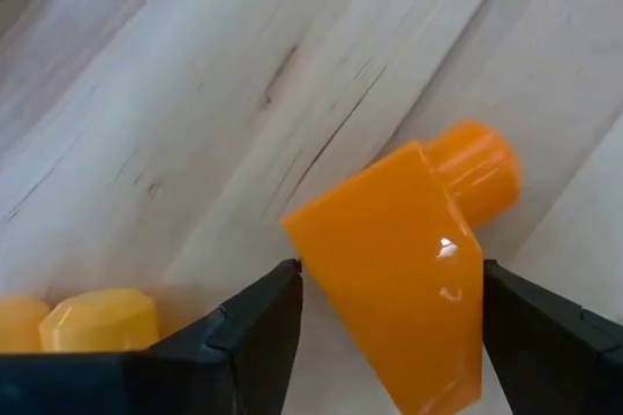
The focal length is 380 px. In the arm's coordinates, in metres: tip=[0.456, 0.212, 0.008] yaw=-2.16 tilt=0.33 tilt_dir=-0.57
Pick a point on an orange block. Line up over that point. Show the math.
Orange block: pixel (404, 249)
Going straight down, the gripper lands at: (389, 276)
Offset right in the picture ≈ 0.002 m
Offset up in the picture ≈ 0.010 m
Picture right, in the arm's axes = (cos(yaw), sin(yaw)) = (cos(-2.16), sin(-2.16)) = (-0.556, -0.831)
Picture up, in the arm's axes = (-sin(yaw), cos(yaw)) = (0.831, -0.556)
Move = offset right × picture right + offset up × picture up = 0.002 × (-0.556, -0.831) + 0.010 × (0.831, -0.556) = (0.007, -0.007) m
Goal = tip + move = (0.456, 0.212) + (0.007, -0.007) = (0.463, 0.205) m
Length of the move = √(0.007² + (-0.007)²) = 0.010 m
Already lined up (within 0.02 m)? 0.010 < 0.02, so yes
